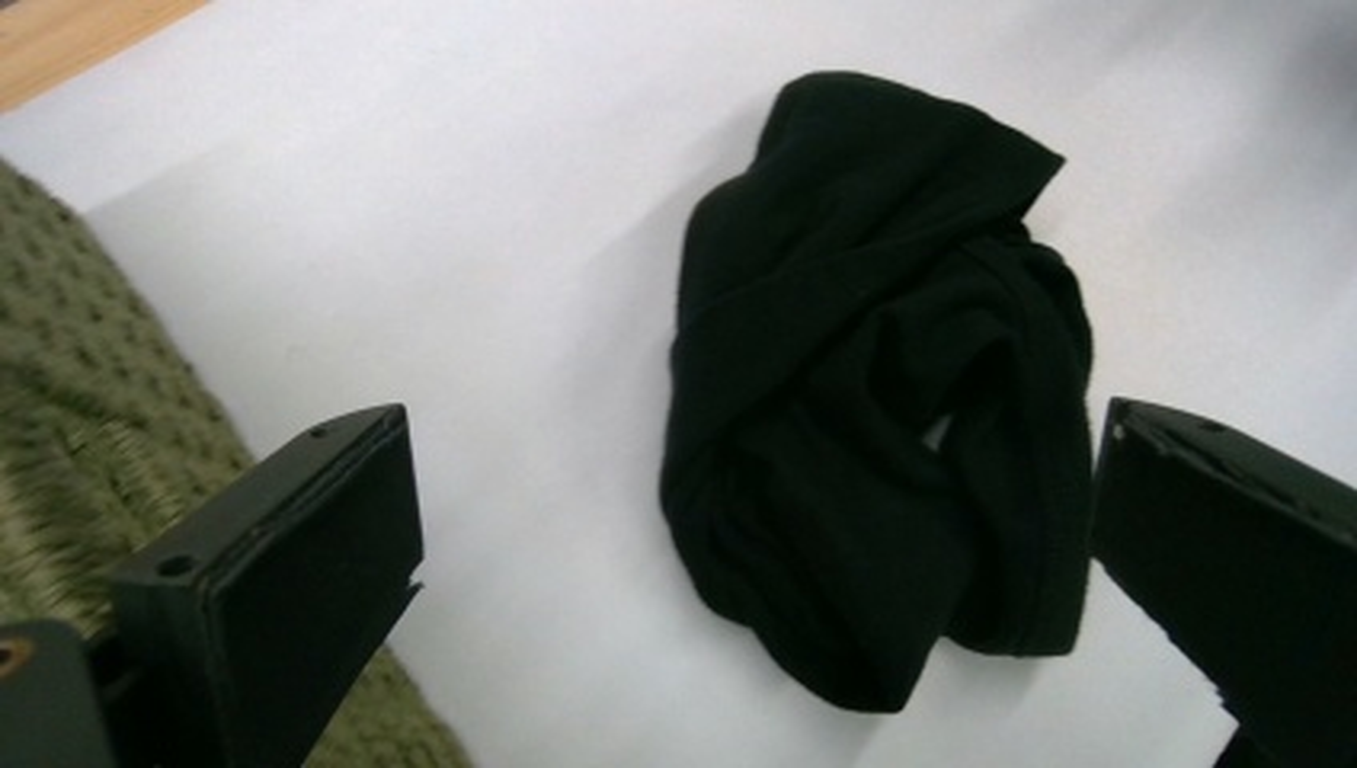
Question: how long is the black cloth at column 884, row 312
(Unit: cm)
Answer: 20

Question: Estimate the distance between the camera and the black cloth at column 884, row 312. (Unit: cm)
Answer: 18

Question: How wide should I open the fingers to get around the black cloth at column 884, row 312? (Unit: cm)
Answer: 11

